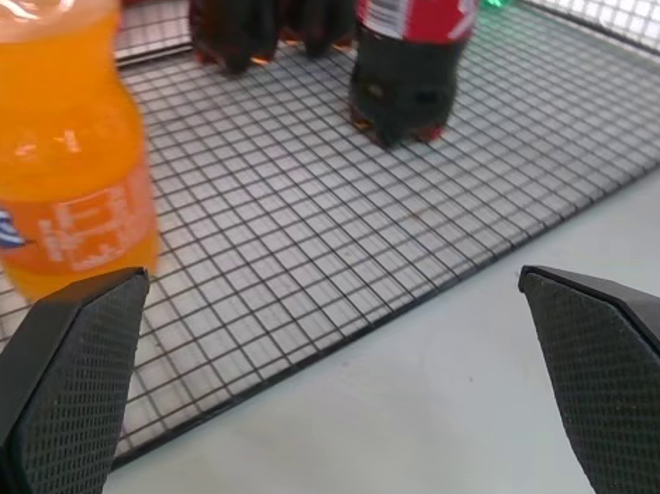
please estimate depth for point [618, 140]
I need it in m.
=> Depth: 0.348 meters.
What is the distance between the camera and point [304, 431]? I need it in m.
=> It's roughly 0.196 meters from the lens.
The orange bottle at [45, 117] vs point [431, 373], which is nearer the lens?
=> The nearer one is the orange bottle at [45, 117].
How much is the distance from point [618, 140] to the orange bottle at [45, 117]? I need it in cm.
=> That's roughly 32.3 centimeters.
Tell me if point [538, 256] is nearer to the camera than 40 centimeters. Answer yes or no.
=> yes
